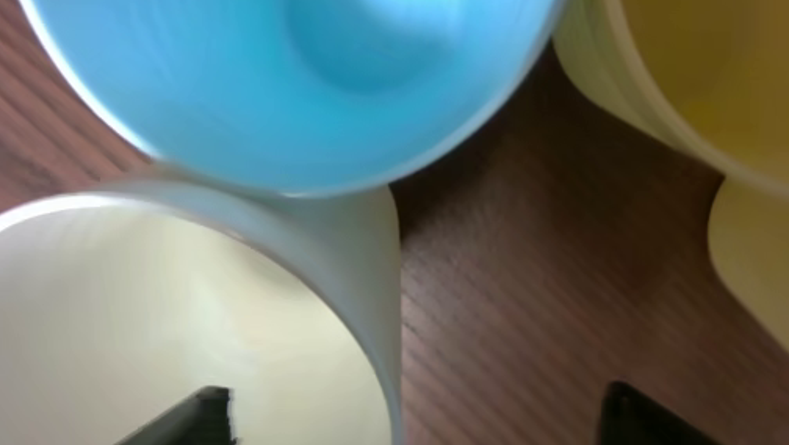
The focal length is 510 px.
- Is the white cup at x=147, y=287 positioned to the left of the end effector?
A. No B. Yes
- B
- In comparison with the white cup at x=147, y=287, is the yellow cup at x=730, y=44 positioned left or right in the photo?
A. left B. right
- B
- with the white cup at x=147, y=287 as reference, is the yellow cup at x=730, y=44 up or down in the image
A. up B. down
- A
